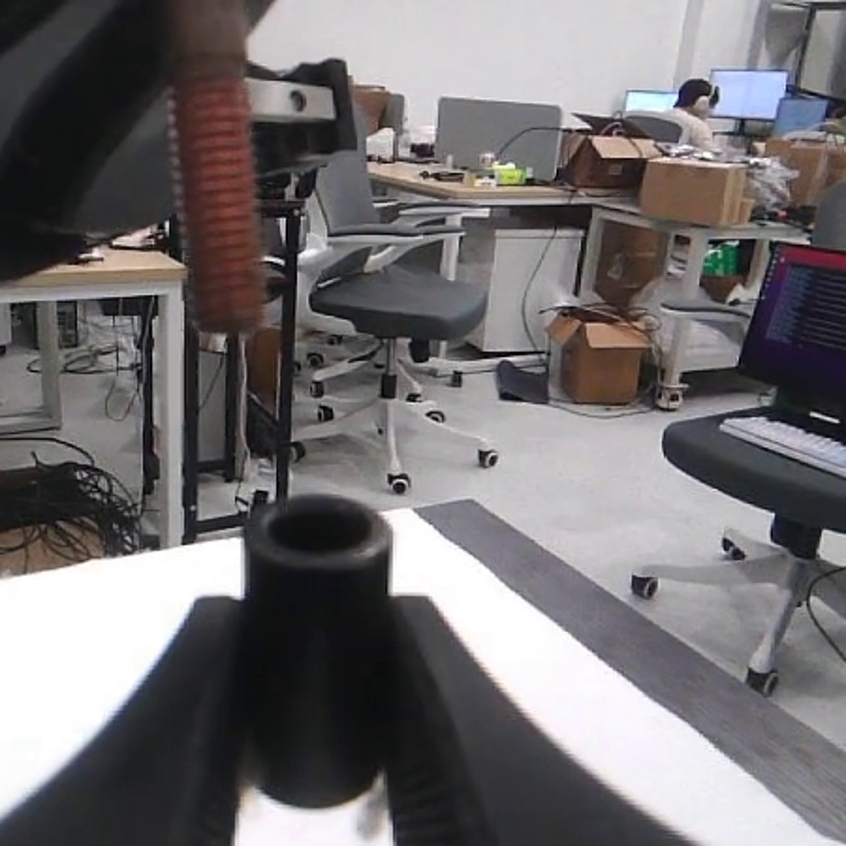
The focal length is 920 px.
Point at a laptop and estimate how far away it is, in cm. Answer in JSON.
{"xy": [841, 348], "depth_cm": 195.6}
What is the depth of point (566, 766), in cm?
7.9
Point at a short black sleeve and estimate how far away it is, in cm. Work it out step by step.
Position in the image: (316, 564)
Edges: (307, 807), (321, 495)
Apparent size = sqrt((321 - 307)**2 + (807 - 495)**2) = 312 px
True size ~ 3.7 cm
Distance from the camera = focal length * true size / apparent size = 920 * 3.7 / 312 = 10.9 cm
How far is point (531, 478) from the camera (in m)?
2.851
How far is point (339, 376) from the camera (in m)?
3.461
